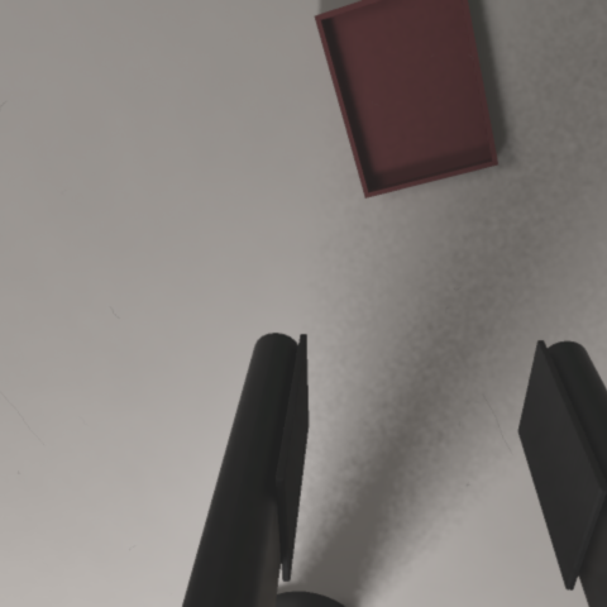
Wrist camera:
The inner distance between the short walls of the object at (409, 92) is 3 in.
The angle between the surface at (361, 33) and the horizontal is 0°.
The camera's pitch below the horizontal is 63°.
